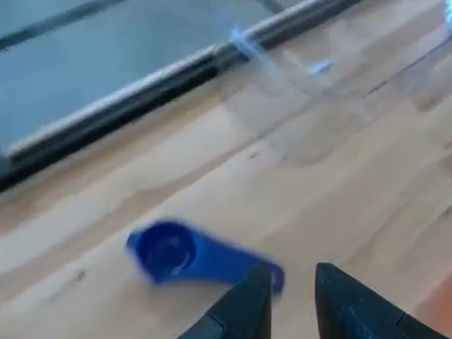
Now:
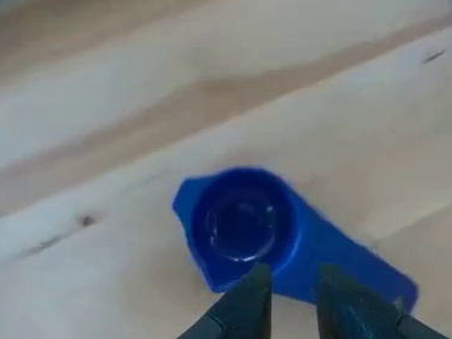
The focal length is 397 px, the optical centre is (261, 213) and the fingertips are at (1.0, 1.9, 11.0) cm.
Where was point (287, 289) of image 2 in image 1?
[194, 276]
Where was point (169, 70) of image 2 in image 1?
[118, 192]
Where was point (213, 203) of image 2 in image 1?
[151, 247]
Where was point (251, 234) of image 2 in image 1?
[174, 258]
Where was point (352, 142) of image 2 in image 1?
[223, 202]
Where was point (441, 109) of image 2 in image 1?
[265, 177]
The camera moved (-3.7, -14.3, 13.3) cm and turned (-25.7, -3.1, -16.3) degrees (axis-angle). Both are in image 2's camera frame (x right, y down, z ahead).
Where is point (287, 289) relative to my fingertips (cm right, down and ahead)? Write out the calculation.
Match in image 1: (194, 276)
Lens distortion: small
Without the rotation = (194, 276) rotated by (25.7, 3.1, 16.3) degrees = (224, 77)
Shift in y = 77 - 289 = -212 px
Pixels from centre = 77 - 213 = -136 px
Depth = (focal length * move down - pixels from centre * move ahead) / shift = (397 * (-14.3) - (-136) * 13.3) / (-212) = (-5677.1 - (-1808.8)) / (-212) = -3868.3 / (-212) = 18.2 cm
Right of the camera = (x - centre x) * depth / focal length = (287 - 261) * 18.2 / 397 = 1.2 cm
Down from the camera = (y - centre y) * depth / focal length = (289 - 213) * 18.2 / 397 = 3.5 cm
Offset = (right, down, depth) - fingertips = (1.2, 3.5, 18.2) - (1.0, 1.9, 11.0) = (0.2, 1.6, 7.2) cm
If I closed now, would that point be between the fingertips? no
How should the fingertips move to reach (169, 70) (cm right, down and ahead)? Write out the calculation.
Match in image 1: (118, 192)
Lens distortion: small
Without the rotation = (118, 192) rotated by (25.7, 3.1, 16.3) degrees = (162, -45)
Shift in y = -45 - 70 = -115 px
Pixels from centre = -45 - 213 = -258 px
Depth = (focal length * move down - pixels from centre * move ahead) / shift = (397 * (-14.3) - (-258) * 13.3) / (-115) = (-5677.1 - (-3431.4)) / (-115) = -2245.7 / (-115) = 19.5 cm
Right of the camera = (x - centre x) * depth / focal length = (169 - 261) * 19.5 / 397 = -4.5 cm
Down from the camera = (y - centre y) * depth / focal length = (70 - 213) * 19.5 / 397 = -7.0 cm
Offset = (right, down, depth) - fingertips = (-4.5, -7.0, 19.5) - (1.0, 1.9, 11.0) = (-5.5, -8.9, 8.5) cm
If I closed now, would that point be between the fingertips? no
